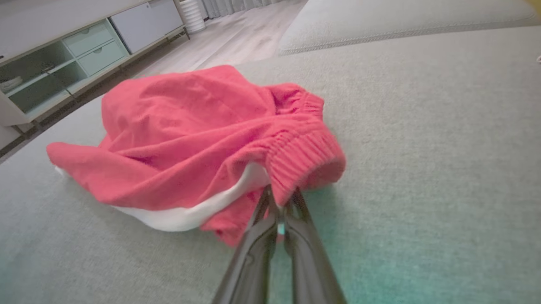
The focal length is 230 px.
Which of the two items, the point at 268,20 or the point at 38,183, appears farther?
the point at 268,20

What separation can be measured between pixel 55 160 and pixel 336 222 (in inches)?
9.66

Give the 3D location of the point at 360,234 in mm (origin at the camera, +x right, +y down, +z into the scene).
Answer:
(50, 46, 121)

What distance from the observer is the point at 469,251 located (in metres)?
0.101

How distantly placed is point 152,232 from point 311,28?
55.4cm

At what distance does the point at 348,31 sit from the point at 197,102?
0.445 metres

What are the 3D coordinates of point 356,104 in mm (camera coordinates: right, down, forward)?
(75, -41, 201)

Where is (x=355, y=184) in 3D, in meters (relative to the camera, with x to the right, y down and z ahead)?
(0.054, 0.021, 0.143)

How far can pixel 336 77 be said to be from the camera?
0.249 metres

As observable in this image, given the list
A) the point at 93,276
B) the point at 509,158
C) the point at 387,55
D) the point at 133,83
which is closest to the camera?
the point at 509,158

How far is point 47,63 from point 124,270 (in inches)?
84.39

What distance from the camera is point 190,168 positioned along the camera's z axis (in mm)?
129

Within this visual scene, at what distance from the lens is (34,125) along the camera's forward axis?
1.535m

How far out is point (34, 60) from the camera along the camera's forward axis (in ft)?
5.028

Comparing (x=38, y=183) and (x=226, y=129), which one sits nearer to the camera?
(x=226, y=129)

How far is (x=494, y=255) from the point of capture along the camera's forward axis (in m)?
0.096

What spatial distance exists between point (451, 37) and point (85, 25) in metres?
2.336

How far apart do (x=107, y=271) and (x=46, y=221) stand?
119mm

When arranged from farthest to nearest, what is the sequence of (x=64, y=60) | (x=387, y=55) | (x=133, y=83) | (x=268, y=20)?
(x=268, y=20), (x=64, y=60), (x=387, y=55), (x=133, y=83)

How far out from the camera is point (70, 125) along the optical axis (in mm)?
406

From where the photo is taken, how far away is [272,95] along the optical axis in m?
0.191

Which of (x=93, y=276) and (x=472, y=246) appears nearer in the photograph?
(x=472, y=246)

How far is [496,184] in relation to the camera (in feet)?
0.387
